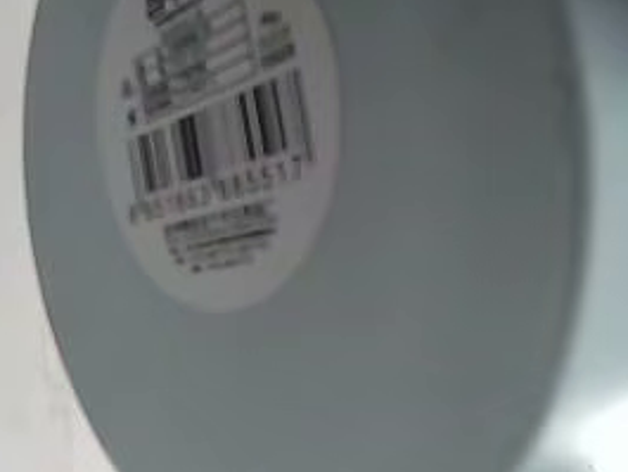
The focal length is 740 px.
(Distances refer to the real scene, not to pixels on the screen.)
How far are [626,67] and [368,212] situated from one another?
0.083 feet

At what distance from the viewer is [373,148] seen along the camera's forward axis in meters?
0.068

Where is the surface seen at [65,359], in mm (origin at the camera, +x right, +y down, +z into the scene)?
(-35, 17, 106)

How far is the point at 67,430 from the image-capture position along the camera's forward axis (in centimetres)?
64.4

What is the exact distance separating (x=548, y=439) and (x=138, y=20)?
0.063 metres

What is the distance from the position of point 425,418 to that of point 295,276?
1.9 cm

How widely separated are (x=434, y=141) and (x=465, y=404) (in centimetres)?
2.3

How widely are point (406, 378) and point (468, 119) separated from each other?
2.4cm

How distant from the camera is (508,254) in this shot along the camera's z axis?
6.0 centimetres

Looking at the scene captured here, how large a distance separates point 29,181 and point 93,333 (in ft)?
0.086

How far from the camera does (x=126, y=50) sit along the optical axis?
3.49 inches

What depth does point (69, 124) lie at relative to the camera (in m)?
0.100

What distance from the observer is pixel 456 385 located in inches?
2.54

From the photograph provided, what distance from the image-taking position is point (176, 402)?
0.089 metres

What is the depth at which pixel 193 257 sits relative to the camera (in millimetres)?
86

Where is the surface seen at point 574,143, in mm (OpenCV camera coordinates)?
(20, -7, 56)

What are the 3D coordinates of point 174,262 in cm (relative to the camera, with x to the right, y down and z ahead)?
(-1.7, 0.3, 8.9)

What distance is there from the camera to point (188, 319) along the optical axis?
0.088m
